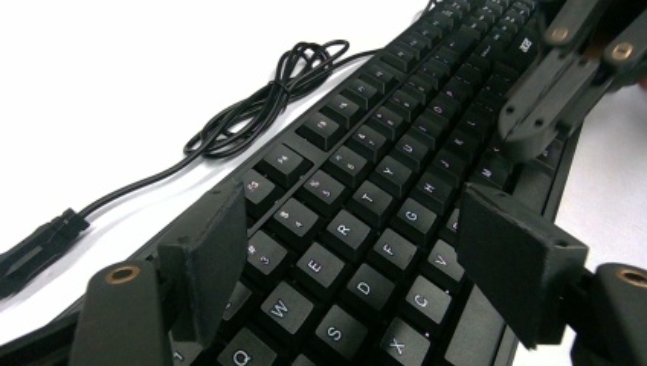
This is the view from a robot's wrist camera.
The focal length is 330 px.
sensor-to-spot at pixel (408, 296) distance: 11.9 centimeters
the spot at pixel (527, 29) distance to camera: 26.2 centimeters
the spot at pixel (522, 95) camera distance: 12.8 centimeters
